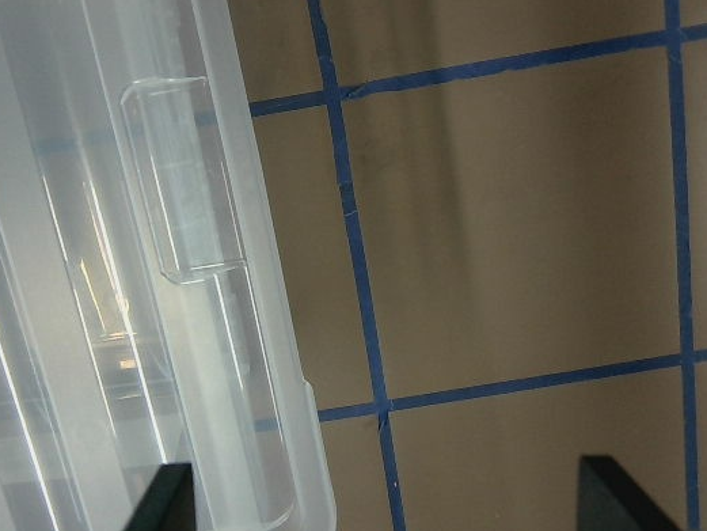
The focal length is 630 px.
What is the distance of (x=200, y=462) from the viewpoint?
1.205 feet

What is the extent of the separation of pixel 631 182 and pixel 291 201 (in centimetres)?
24.4

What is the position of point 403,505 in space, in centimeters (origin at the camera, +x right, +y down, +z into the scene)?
(4.0, 19.4, 51.8)

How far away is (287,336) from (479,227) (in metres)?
0.208

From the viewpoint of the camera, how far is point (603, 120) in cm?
44.4

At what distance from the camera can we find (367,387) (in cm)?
49.0

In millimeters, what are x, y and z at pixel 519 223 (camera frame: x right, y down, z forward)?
(120, -31, 461)

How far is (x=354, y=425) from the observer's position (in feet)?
1.632

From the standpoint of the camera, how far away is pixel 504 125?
443mm

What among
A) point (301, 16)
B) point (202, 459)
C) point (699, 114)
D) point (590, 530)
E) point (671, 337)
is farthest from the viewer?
point (671, 337)

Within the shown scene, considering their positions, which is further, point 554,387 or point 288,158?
point 554,387

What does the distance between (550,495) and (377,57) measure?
0.369m

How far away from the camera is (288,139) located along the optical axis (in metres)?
0.439

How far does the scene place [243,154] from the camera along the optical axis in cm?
27.1

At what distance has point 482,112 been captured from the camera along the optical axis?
0.440m

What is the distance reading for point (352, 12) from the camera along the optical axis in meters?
0.419

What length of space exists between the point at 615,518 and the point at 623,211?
37.3 centimetres

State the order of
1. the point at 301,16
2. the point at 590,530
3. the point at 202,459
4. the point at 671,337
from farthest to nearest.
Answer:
the point at 671,337, the point at 301,16, the point at 202,459, the point at 590,530

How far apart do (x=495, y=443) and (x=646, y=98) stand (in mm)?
280

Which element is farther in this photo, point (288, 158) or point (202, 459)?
point (288, 158)

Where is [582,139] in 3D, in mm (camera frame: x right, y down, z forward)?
(161, -89, 447)

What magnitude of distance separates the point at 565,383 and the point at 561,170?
0.165 metres

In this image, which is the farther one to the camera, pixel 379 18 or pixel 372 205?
pixel 372 205
